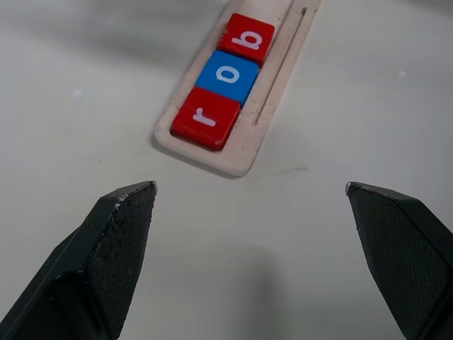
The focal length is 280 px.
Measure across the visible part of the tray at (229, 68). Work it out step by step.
Physical size ≈ 6.1 cm
Edges: (197, 54), (283, 92)
Apparent size = √((283 - 197)² + (92 - 54)²) = 94 px
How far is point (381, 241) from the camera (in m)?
0.080
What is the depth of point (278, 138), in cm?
16.4
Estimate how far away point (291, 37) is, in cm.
19.2
